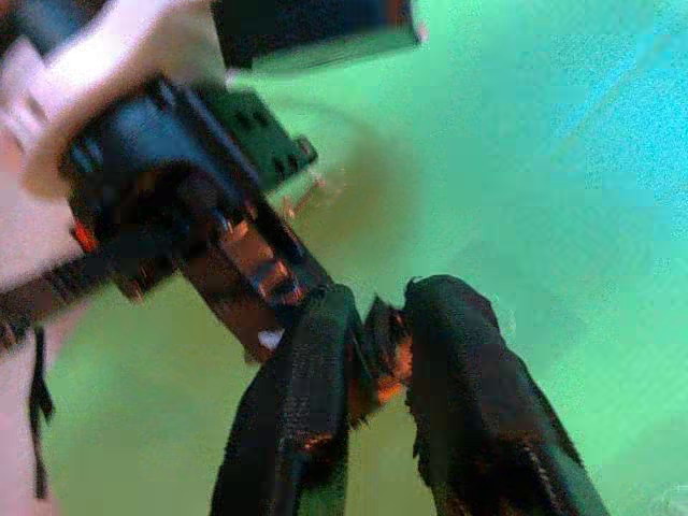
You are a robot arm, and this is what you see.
Guess how far point (272, 157) is from the lens. Use cm.
=> 12.3
Guess how far point (649, 299) is from the lens. Use cm.
=> 14.7
Guess how far point (94, 160) is from the lens. Use cm.
=> 10.0
Guess how far point (71, 160) is from the lens. Use cm.
=> 10.5
Guess how far point (71, 110) is from the lens. Use cm.
=> 9.5
Guess how far point (599, 76) is from the lens. Use cm.
=> 16.3
